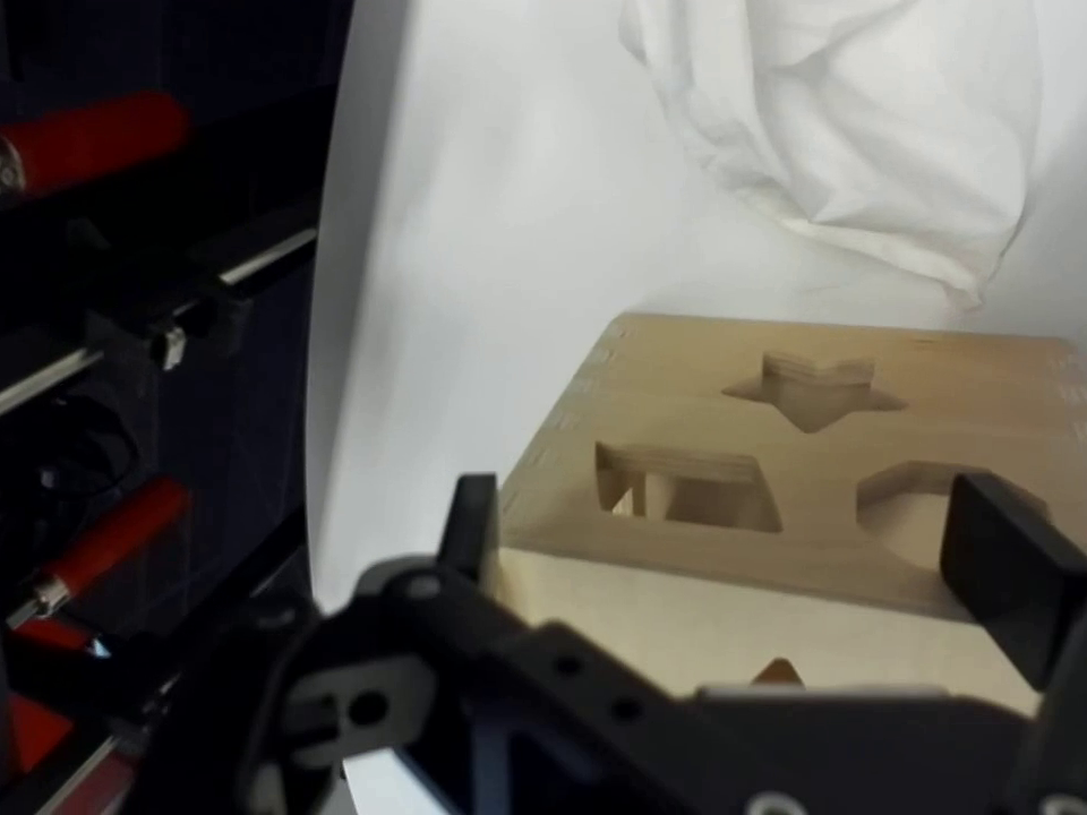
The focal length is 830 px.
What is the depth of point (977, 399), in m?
0.22
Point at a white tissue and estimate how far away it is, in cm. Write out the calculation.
Position in the image: (852, 105)
Opposite edges: (687, 152), (1032, 152)
Size in the image = 1032 − 687 = 345 px
Physical size ≈ 9.1 cm
Distance from the camera = focal length × physical size / size in the image = 830 × 9.1 / 345 = 21.9 cm
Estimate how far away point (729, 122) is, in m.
0.19
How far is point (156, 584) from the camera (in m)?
1.87
